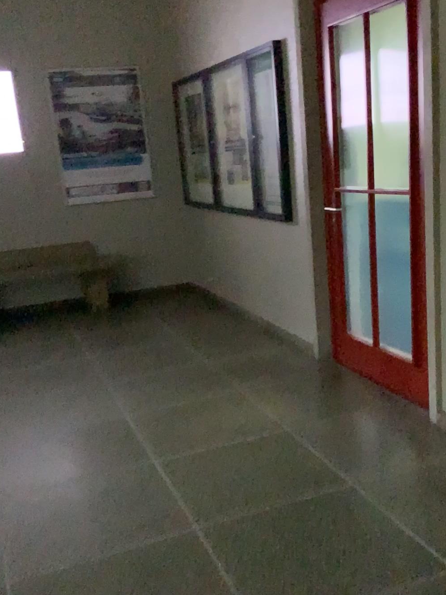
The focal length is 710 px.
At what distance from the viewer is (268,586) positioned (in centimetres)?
229

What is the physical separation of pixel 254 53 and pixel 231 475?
2986 millimetres

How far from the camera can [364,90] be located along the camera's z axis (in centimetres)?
374

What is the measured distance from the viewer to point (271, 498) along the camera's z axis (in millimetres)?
2865

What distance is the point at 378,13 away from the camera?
3510 mm

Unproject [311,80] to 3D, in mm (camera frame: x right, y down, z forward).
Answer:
(529, -1290, 4276)

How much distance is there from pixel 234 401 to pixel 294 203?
1.44 m

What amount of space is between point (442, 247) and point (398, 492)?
1.13m

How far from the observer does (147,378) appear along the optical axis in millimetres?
4558

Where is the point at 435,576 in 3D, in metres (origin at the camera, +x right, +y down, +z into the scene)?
(0.69, 0.90, 2.23)

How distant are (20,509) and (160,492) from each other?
588mm

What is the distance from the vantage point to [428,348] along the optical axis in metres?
3.46

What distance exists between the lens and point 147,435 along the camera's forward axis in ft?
12.0

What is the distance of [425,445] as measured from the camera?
125 inches

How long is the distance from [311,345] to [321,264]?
55cm

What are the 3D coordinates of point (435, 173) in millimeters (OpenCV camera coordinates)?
(948, -550, 3156)

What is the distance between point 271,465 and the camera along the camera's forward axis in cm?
317
